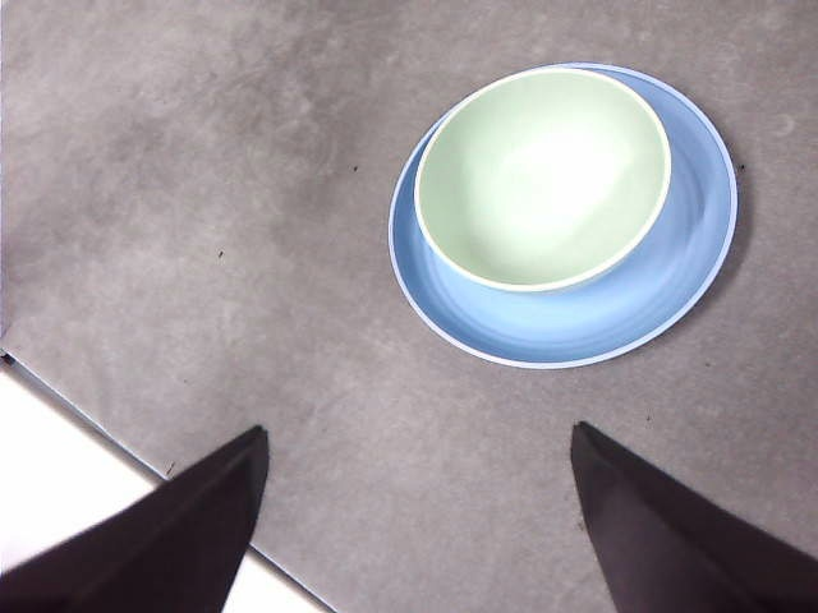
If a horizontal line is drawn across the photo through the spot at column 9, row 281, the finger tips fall below it.
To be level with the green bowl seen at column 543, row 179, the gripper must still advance 27.5 centimeters.
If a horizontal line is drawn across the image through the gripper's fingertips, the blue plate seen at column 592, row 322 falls above it.
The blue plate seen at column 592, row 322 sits 23.1 centimeters from the gripper's fingertips.
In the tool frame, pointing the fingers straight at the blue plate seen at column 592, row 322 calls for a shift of 9.9 centimeters to the right and 5.7 centimeters down.
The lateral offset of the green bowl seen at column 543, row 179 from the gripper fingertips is 8.1 centimeters to the right.
